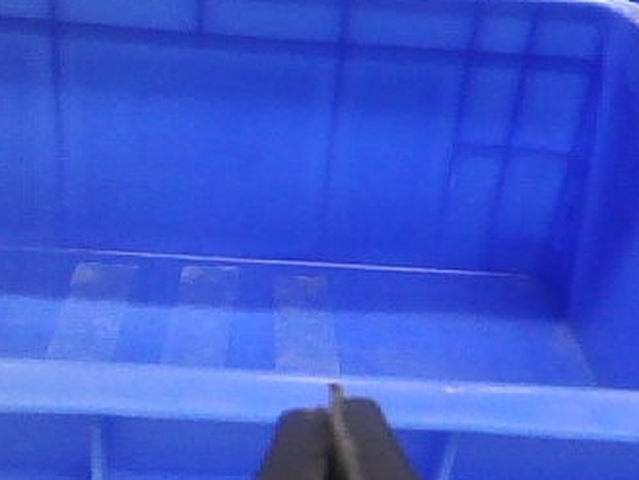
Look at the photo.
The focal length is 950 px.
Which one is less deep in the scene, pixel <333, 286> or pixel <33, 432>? pixel <33, 432>
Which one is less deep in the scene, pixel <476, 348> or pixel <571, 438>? pixel <571, 438>
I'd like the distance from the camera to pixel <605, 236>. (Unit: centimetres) 46.1
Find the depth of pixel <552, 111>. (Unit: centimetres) 48.7
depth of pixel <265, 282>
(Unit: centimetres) 50.9
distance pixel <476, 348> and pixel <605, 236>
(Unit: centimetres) 8.3
